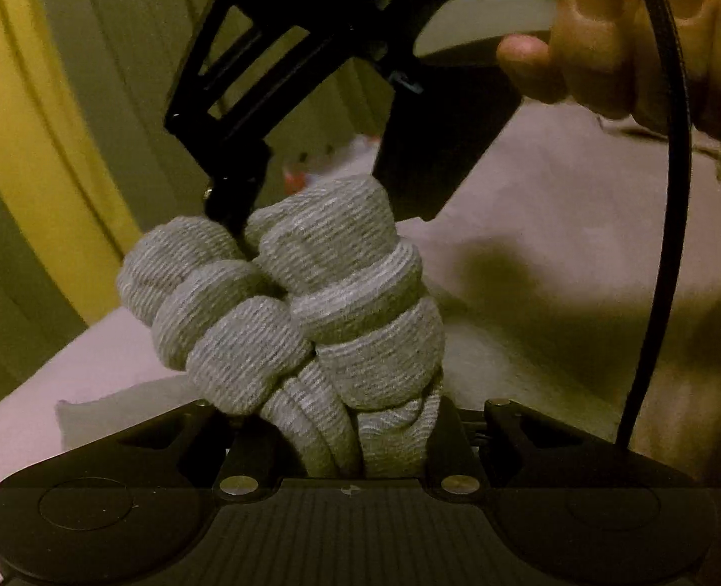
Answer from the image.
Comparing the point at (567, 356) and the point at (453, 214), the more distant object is the point at (453, 214).
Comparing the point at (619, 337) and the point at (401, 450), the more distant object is the point at (619, 337).
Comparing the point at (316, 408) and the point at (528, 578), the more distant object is the point at (316, 408).
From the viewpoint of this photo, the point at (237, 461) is 2.7 in away.
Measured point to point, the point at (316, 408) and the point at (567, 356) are 9.0 in apart.
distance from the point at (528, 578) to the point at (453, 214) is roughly 17.2 in
